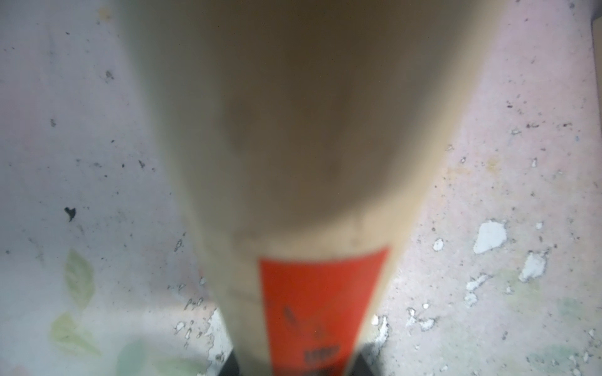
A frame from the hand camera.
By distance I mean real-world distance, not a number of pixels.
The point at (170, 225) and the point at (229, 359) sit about 8 cm from each other.
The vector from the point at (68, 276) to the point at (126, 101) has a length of 10 cm.
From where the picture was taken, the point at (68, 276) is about 12 cm away.
